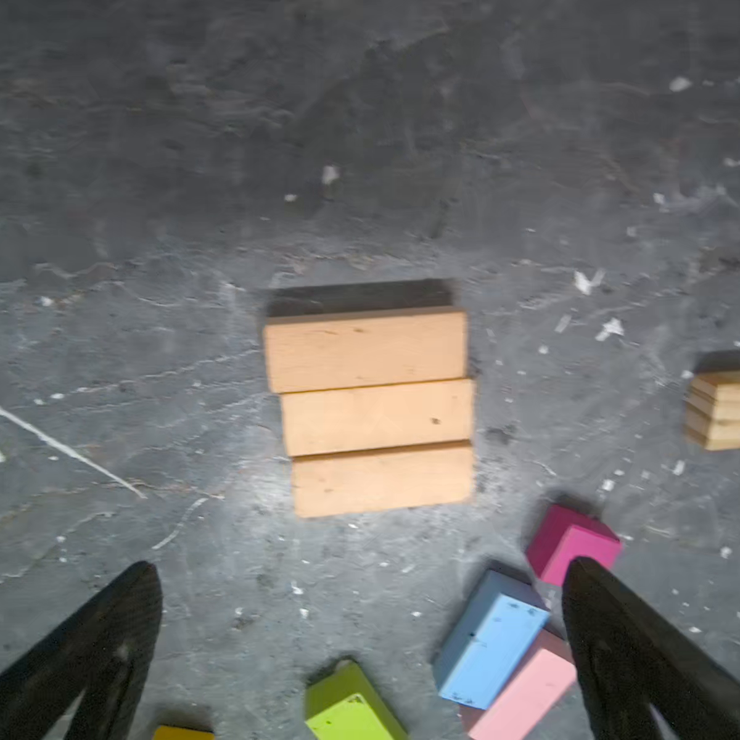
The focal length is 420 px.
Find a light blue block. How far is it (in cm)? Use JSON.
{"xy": [505, 615], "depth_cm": 19.3}
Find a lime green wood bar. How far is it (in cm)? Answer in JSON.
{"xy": [348, 713], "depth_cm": 19.7}
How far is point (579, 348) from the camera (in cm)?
18.1
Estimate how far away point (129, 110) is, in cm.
14.0
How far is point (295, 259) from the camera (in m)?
0.158
